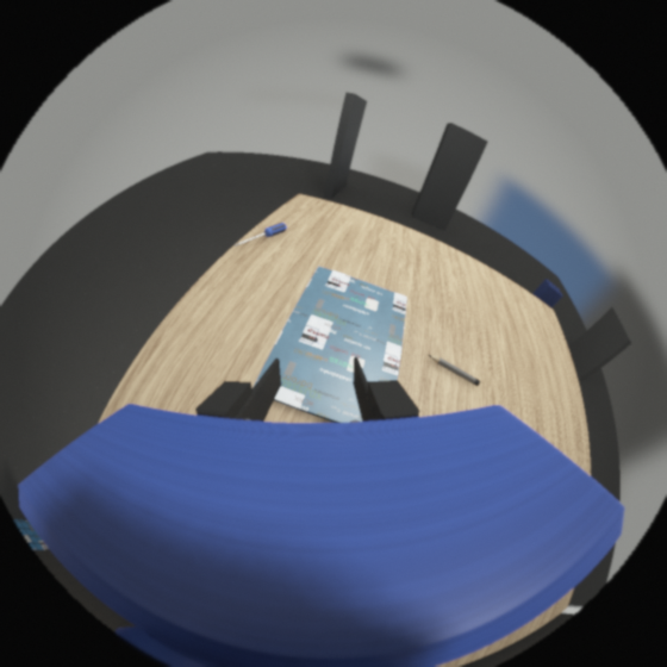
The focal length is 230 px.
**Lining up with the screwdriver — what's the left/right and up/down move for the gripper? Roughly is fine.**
11 cm left and 18 cm up should do it.

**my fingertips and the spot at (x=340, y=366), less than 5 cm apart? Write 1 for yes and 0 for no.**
0

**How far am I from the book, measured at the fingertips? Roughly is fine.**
Looks like 14 cm.

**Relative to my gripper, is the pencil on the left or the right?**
Right!

